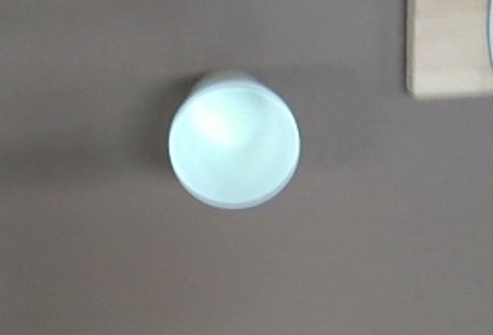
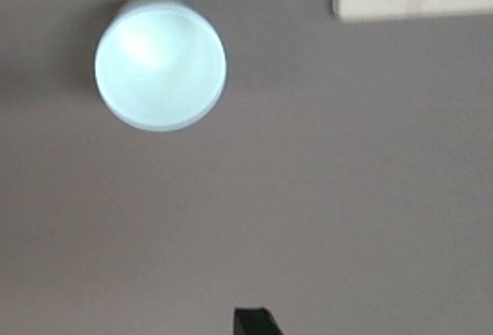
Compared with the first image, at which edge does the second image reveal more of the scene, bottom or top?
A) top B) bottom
B)

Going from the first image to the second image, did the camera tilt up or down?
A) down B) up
A)

